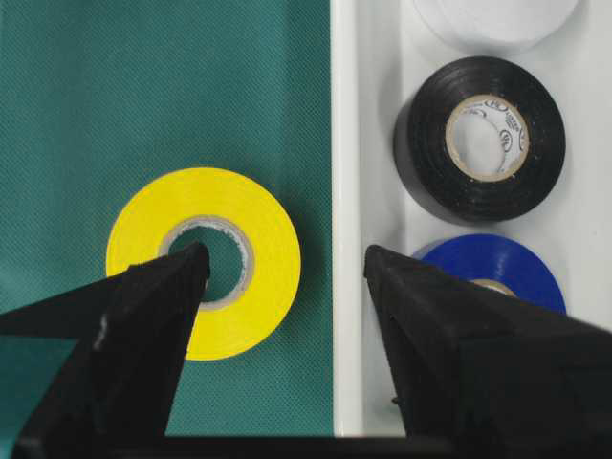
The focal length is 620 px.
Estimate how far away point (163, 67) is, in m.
0.26
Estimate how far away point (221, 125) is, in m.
0.26
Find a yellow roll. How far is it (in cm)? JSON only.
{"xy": [272, 262], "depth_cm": 24.4}
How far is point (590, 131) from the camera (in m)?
0.29
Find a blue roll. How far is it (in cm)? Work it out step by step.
Position in the image: (497, 269)
Opposite edges: (490, 281), (506, 237)
Apparent span = sqrt((506 - 490)^2 + (281 - 237)^2) = 47 px
Actual span ≈ 2.0 cm
Depth = focal length * actual span / apparent span = 620 * 2.0 / 47 = 26.4 cm
